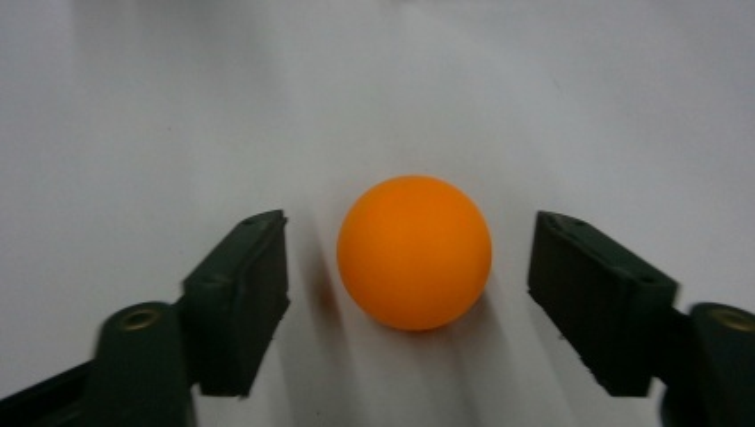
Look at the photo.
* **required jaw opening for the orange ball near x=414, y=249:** 37 millimeters
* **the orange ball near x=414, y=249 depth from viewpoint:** 86 millimeters
